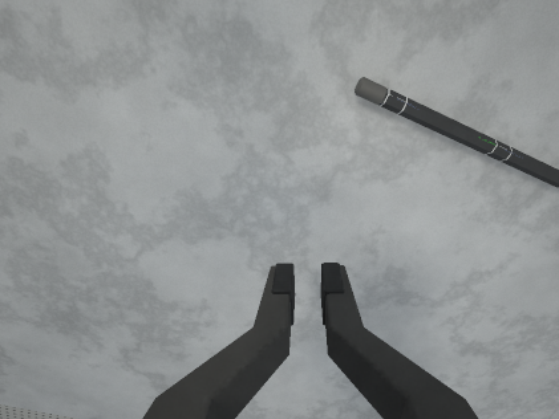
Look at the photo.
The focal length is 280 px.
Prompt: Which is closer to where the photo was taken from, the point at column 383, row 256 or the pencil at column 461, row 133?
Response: The pencil at column 461, row 133

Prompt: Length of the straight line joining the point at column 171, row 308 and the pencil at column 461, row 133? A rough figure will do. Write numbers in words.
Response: Twenty-one centimetres

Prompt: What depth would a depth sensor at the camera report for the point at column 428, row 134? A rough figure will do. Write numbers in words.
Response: Fourteen centimetres

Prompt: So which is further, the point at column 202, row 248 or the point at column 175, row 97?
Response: The point at column 202, row 248

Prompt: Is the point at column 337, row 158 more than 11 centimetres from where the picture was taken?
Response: Yes

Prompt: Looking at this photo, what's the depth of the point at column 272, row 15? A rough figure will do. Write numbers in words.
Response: Twelve centimetres

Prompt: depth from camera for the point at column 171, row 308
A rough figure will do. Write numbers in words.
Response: Twenty centimetres

